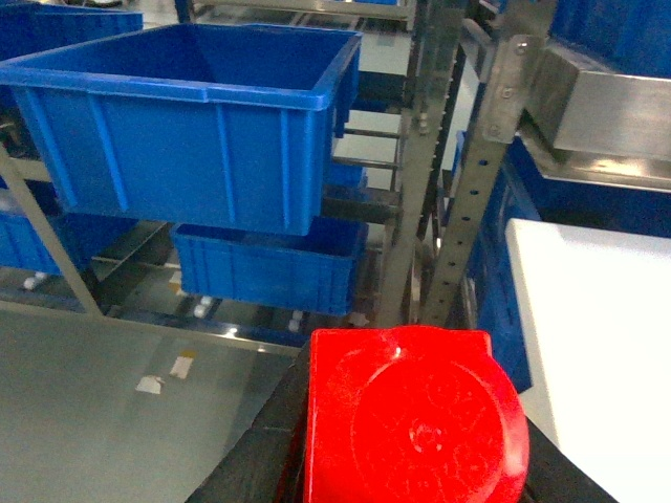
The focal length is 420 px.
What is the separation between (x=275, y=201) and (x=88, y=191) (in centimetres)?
23.0

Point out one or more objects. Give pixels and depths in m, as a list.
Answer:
- white bench (599, 326): 0.393 m
- red block (414, 420): 0.064 m

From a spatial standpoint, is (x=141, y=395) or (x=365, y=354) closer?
(x=365, y=354)

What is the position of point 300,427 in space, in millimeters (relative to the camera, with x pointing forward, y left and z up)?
(66, 7, -27)

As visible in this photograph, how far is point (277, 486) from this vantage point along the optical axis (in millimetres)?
56

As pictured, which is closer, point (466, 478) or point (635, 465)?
point (466, 478)

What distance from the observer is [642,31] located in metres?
0.430

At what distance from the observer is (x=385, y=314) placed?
0.818 m

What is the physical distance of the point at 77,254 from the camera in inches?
34.29

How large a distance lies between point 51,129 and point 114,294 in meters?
0.648

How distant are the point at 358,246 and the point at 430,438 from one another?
0.896 m

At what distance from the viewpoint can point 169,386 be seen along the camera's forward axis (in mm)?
1142

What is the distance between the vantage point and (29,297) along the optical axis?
1.009 metres

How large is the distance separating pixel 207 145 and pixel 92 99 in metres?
0.121

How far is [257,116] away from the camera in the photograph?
42.6cm

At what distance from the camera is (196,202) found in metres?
0.497

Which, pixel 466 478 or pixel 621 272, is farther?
pixel 621 272

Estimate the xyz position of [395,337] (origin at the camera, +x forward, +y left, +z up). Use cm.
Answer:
(7.3, -0.9, -1.4)
